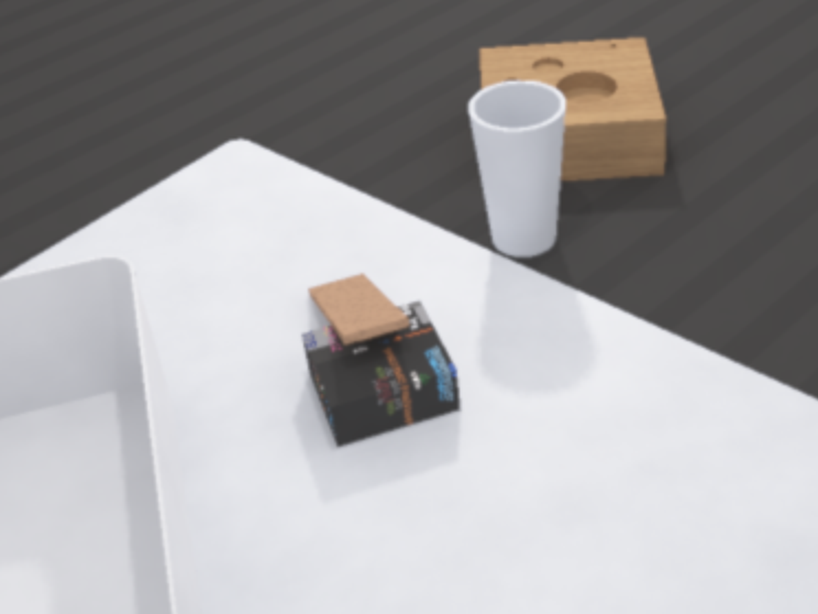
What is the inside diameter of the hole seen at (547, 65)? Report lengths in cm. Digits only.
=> 2.6
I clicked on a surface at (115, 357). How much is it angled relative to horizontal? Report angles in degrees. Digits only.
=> 90
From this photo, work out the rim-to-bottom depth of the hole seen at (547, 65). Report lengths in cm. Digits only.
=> 0.6
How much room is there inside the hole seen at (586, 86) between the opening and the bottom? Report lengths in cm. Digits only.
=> 1.5
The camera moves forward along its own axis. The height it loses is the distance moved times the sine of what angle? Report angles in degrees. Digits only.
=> 40
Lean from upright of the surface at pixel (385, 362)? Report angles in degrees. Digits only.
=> 90
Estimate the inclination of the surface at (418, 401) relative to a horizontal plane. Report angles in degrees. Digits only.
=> 90
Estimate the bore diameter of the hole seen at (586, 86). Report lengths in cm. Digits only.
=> 4.9
